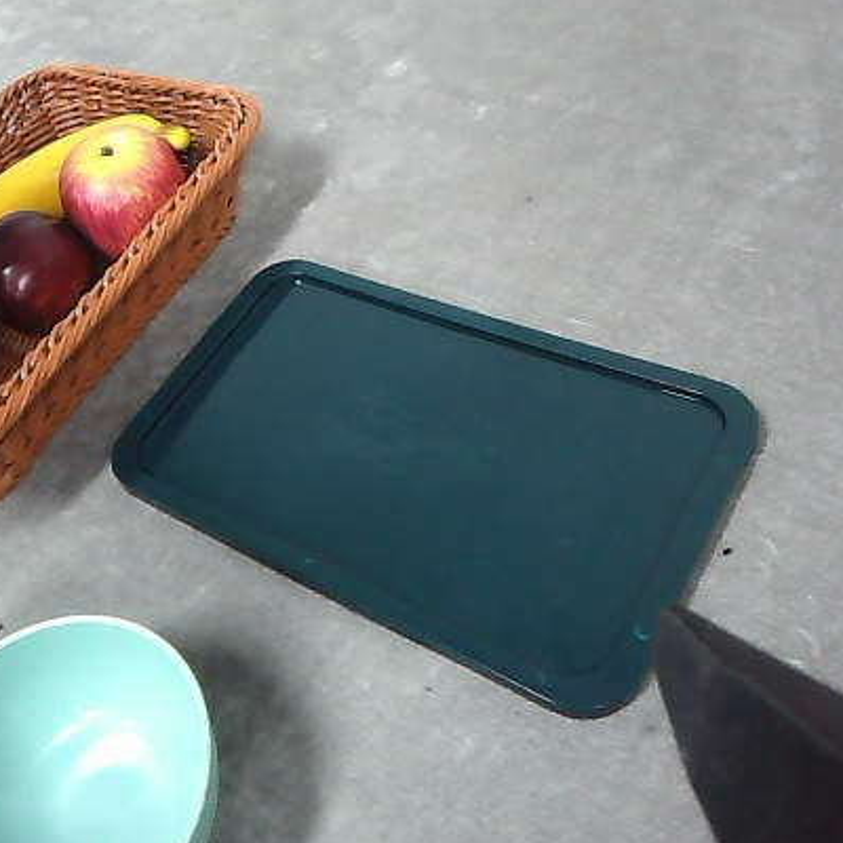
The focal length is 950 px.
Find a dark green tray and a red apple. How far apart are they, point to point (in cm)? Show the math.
Dark green tray: pixel (437, 479), depth ~ 42.0 cm
Red apple: pixel (123, 188), depth ~ 49.9 cm
Gap across the image ~ 21.3 cm
Depth gap = 49.9 - 42.0 = 7.9 cm
Straight-line distance = sqrt(gap across the image**2 + depth gap**2) = sqrt(21.3**2 + 7.9**2) = 22.7 cm
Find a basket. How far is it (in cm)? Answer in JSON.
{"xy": [110, 319], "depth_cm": 48.4}
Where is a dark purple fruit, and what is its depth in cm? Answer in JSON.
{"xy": [32, 266], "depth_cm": 49.0}
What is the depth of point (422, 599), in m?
0.39
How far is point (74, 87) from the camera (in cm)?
60.2
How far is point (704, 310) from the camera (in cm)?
44.6
